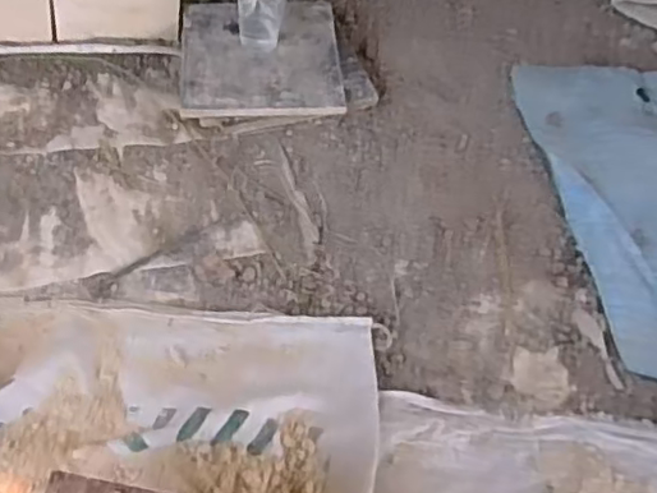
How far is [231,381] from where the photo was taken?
0.837 m

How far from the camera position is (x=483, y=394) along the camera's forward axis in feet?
2.950

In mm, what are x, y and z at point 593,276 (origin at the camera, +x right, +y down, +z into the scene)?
(331, 35, 1025)

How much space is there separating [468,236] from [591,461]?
30.8cm

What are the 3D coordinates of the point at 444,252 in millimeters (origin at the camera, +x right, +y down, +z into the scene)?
(146, 5, 1018)

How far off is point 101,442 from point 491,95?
788mm

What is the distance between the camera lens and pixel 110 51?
1149 mm

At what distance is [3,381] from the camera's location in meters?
0.776

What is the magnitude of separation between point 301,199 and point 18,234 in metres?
0.375

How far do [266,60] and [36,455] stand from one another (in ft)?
2.122

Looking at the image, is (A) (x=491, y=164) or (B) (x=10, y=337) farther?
(A) (x=491, y=164)

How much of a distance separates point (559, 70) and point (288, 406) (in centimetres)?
75.4

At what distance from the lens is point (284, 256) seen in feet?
3.190

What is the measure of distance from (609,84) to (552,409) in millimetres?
598

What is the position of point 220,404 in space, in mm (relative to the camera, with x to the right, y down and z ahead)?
(-115, 165, 809)

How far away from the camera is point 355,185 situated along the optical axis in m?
1.069

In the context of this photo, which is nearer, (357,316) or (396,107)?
(357,316)

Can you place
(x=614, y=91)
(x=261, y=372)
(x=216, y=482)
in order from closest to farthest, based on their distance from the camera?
(x=216, y=482) < (x=261, y=372) < (x=614, y=91)

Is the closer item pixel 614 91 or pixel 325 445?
pixel 325 445

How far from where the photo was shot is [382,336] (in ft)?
3.000

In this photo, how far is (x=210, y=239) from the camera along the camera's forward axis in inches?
38.21

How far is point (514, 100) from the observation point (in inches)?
47.87

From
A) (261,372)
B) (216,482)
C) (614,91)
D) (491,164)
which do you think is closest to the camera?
(216,482)
